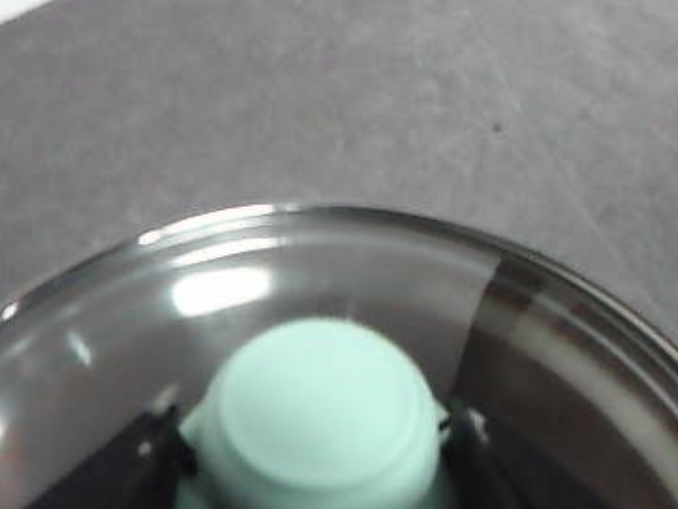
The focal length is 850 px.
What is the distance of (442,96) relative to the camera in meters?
0.470

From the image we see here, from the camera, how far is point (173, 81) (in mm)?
477

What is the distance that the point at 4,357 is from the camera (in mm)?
173

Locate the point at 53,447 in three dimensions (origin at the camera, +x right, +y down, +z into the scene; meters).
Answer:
(-0.057, 0.038, 0.170)

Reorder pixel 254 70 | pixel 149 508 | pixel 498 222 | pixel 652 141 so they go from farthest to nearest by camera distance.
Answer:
pixel 254 70 → pixel 652 141 → pixel 498 222 → pixel 149 508

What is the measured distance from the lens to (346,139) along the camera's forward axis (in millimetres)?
444

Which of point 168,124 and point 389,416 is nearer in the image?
point 389,416

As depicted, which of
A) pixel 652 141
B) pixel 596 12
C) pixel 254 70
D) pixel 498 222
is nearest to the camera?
pixel 498 222

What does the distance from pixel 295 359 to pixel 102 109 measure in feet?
1.236

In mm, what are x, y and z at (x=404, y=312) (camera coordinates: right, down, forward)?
(15, 14, 201)

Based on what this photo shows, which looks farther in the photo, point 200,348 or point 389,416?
point 200,348

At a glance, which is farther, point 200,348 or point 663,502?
point 200,348

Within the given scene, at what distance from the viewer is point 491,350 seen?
7.78 inches

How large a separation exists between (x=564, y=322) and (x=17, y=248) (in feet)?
0.904

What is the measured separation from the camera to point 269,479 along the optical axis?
4.10 inches

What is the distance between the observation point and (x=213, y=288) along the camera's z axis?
195 millimetres

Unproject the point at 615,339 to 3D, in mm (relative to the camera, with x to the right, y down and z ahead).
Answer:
(59, 18, 184)

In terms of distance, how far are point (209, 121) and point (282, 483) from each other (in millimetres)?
367

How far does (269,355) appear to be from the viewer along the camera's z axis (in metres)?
0.114

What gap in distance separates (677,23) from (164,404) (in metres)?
0.496

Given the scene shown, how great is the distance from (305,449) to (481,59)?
423 mm

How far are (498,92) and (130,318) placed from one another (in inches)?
13.11

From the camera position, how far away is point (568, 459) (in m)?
0.184
